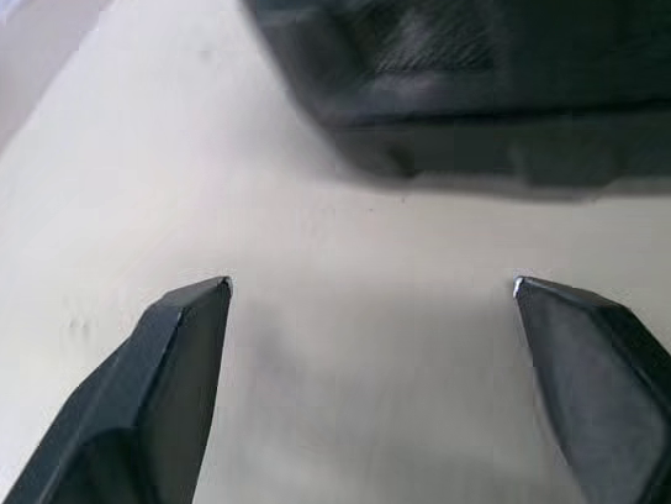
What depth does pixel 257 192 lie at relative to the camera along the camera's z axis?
0.439 ft

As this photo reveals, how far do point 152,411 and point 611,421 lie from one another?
65mm

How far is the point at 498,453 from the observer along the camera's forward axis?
8.5 centimetres

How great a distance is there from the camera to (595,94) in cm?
7.7

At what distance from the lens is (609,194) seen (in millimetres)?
94

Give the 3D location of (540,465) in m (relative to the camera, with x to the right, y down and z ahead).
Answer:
(0.035, 0.036, 0.081)

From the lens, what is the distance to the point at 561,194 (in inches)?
3.89

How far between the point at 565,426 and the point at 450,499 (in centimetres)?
2.4

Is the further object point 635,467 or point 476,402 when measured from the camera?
point 476,402

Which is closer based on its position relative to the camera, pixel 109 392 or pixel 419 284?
pixel 109 392

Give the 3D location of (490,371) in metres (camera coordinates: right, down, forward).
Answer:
(0.030, 0.023, 0.093)

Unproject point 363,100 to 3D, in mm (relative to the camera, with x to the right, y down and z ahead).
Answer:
(6, -31, 100)

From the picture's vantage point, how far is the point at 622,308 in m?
0.076

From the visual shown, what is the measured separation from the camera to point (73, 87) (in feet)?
0.665

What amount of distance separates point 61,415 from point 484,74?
0.082 m

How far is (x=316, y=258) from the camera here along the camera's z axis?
0.389 ft

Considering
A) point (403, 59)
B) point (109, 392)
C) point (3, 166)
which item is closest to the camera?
point (109, 392)

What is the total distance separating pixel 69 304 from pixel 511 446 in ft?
0.417

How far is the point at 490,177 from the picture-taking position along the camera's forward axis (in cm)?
10.7

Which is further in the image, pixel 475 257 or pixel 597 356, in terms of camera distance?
pixel 475 257

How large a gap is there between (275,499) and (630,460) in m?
0.064

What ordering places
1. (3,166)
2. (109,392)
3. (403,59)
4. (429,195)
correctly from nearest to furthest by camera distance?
(109,392) < (403,59) < (429,195) < (3,166)

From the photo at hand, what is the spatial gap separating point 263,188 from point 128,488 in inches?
3.41
